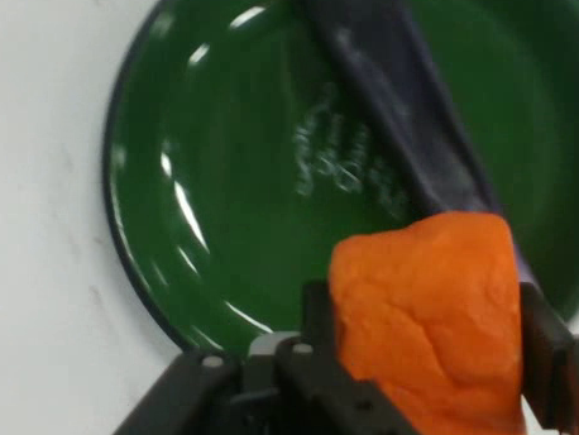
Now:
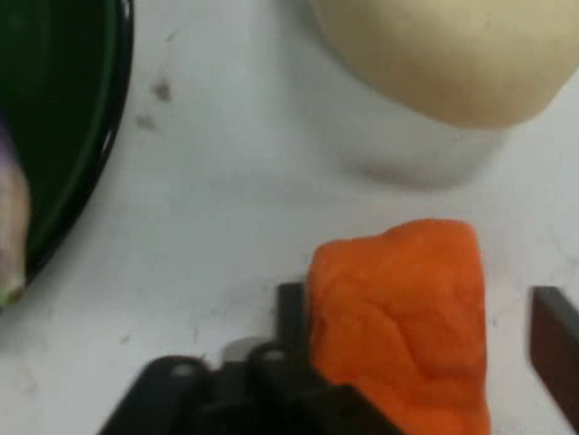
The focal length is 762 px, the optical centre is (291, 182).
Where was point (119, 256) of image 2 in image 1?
hidden
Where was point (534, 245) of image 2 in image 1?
out of view
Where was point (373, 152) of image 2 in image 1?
out of view
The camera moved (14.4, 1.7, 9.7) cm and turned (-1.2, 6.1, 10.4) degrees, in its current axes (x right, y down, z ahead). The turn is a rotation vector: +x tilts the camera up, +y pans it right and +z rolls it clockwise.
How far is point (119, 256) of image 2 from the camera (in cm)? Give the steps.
Same point in image 1: hidden, so can't triangulate
Estimated depth ≈ 25.0 cm
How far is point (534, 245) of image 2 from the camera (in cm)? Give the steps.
Same point in image 1: out of view, so can't triangulate
Estimated depth ≈ 24.3 cm
